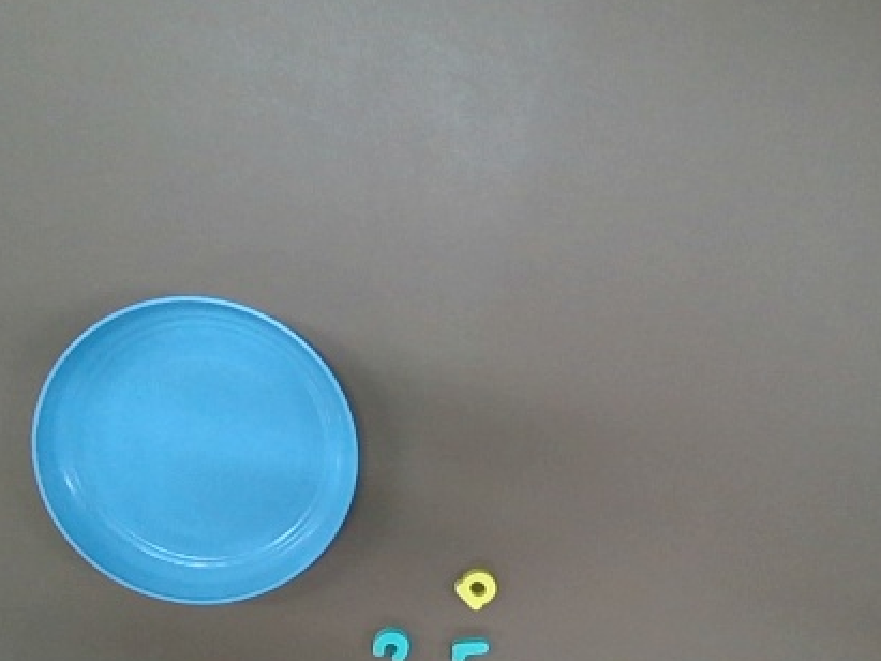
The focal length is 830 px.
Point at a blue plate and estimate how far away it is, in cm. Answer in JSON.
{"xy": [193, 428], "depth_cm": 52.8}
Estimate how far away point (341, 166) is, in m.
0.50
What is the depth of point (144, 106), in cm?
48.2
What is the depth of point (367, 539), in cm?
56.1
